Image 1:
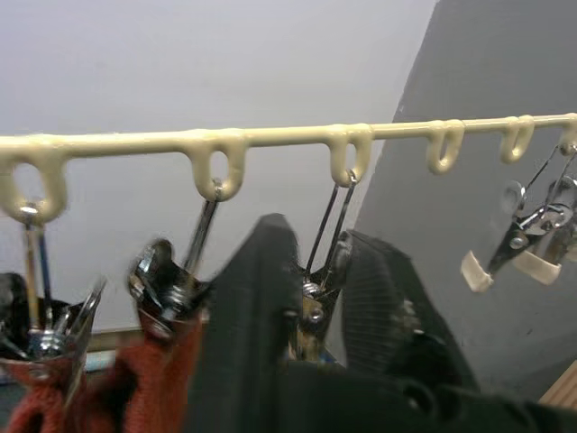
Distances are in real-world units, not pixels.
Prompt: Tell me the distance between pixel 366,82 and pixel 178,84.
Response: I get 46.2 cm.

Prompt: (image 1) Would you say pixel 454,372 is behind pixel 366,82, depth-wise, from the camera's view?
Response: no

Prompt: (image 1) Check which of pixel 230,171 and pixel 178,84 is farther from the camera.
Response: Pixel 178,84 is further.

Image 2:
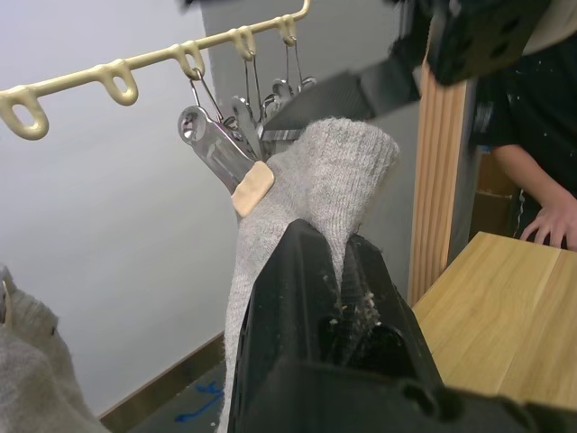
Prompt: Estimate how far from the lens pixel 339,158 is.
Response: About 8.9 cm.

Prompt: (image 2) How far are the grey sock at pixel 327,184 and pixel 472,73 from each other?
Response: Roughly 6.4 cm.

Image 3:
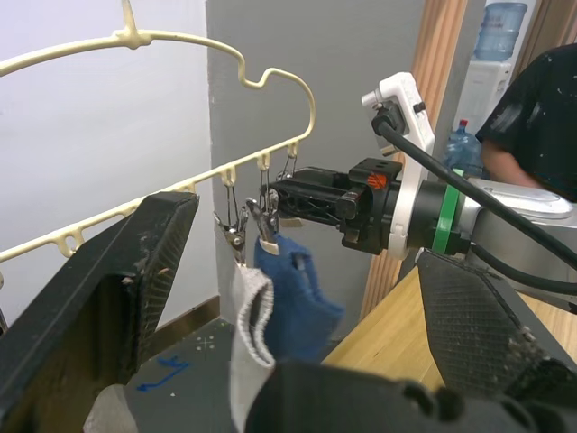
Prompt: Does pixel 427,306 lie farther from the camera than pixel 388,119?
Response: no

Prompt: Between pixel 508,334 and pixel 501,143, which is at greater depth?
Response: I'd go with pixel 501,143.

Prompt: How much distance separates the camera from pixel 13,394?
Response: 4.9 cm or so.

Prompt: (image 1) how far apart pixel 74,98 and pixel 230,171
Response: Somewhere around 71.4 cm.

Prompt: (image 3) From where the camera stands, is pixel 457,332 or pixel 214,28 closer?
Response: Pixel 457,332, it seems.

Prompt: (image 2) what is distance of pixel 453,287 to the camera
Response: It's 38.1 cm away.

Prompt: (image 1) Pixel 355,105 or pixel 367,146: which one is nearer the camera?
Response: Pixel 367,146, I think.

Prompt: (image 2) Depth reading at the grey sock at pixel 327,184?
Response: It's 8.6 cm away.

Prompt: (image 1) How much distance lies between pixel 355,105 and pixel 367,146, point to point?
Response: It's about 82.2 cm.

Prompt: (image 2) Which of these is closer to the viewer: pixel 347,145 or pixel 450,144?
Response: Pretty sure it's pixel 347,145.

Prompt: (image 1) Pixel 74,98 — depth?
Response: Looks like 66.1 cm.

